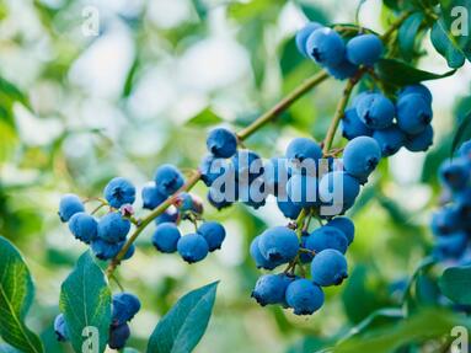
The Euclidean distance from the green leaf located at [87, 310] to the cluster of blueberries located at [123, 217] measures 4.0 cm.
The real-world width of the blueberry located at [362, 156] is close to 1.6 cm.
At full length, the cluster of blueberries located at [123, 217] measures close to 6.7 cm.
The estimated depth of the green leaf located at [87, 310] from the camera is 49.0 cm.
